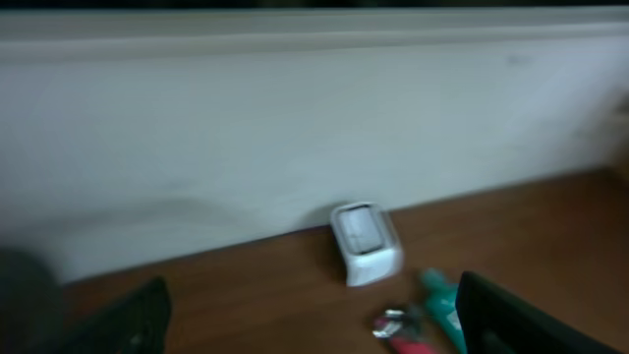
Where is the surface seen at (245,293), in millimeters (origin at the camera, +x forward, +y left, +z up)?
(531, 117, -193)

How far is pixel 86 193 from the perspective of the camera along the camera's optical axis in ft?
1.377

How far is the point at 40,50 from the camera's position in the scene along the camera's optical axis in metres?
0.299

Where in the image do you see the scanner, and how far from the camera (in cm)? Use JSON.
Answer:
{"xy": [365, 242], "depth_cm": 54.1}

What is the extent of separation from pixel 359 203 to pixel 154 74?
37.5 cm

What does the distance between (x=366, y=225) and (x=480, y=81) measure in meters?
0.300

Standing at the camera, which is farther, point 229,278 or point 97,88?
point 229,278

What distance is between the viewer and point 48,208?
417 mm

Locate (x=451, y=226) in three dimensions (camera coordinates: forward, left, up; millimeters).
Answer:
(674, -289, -104)

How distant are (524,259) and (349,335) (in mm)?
396

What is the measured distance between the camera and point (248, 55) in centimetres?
36.4

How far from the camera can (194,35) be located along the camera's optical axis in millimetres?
332

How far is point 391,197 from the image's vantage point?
0.663 m

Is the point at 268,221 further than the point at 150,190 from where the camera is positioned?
Yes

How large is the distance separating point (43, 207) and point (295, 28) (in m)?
0.397

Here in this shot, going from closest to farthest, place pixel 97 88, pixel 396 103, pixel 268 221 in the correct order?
pixel 97 88 → pixel 396 103 → pixel 268 221

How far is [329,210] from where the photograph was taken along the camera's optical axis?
624 millimetres

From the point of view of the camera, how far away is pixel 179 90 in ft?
1.203
